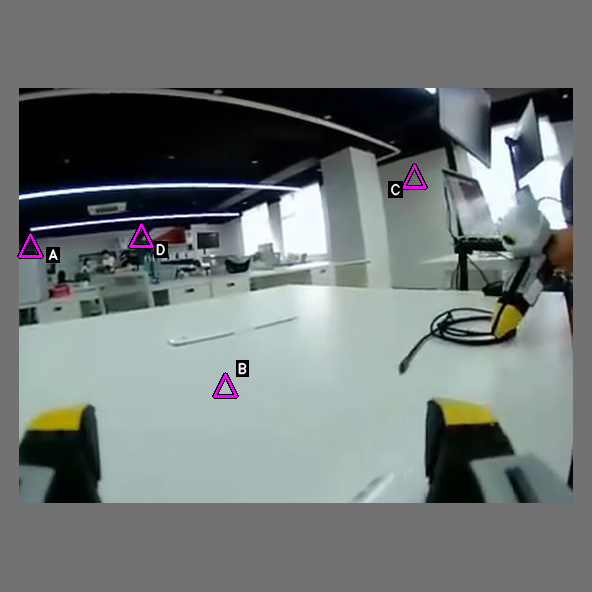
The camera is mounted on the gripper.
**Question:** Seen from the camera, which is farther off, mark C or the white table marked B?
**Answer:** Mark C

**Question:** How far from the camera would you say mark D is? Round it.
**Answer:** Roughly 5.6 m

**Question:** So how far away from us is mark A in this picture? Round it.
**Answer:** Roughly 4.5 m

